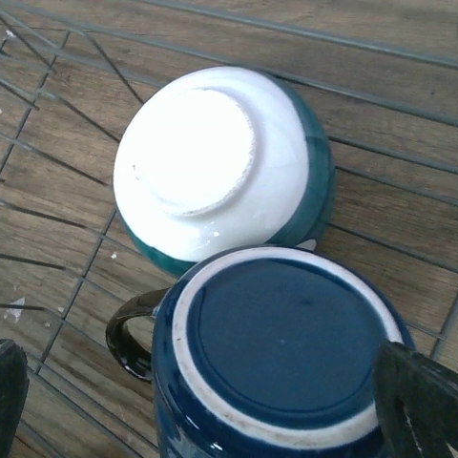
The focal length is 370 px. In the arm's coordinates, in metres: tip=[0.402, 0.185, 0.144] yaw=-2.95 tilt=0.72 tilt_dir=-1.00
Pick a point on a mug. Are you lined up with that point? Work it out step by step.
Mug: at (273, 376)
Where the gripper would land if lowered vertically: (266, 335)
Offset right in the picture ≈ 0.015 m
Offset up in the picture ≈ -0.006 m
Picture right, in the arm's axes = (cos(yaw), sin(yaw)) = (cos(-2.95), sin(-2.95)) = (-0.982, -0.190)
Picture up, in the arm's axes = (-sin(yaw), cos(yaw)) = (0.190, -0.982)
Move = offset right · picture right + offset up · picture up = 0.015 · (-0.982, -0.190) + (-0.006) · (0.190, -0.982) = (-0.016, 0.003) m
New position = tip + move = (0.402, 0.185) + (-0.016, 0.003) = (0.386, 0.188) m
Distance to move = √((-0.016)² + 0.003²) = 0.016 m
Lined up (within 0.02 m)? 0.016 < 0.02, so yes
